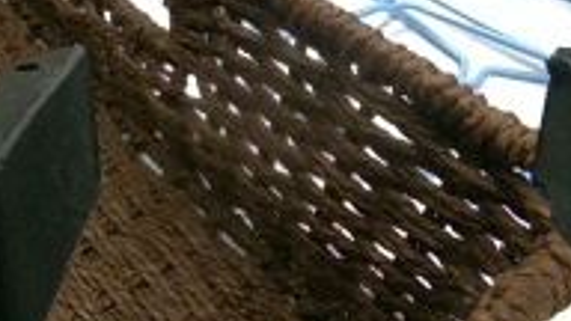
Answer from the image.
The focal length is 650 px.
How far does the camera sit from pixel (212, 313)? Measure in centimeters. About 22.7 cm.
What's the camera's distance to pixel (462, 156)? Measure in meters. About 0.147 m.
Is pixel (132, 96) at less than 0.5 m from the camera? Yes.
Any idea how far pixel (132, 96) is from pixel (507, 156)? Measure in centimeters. About 16.9 cm.
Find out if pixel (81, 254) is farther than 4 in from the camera Yes.
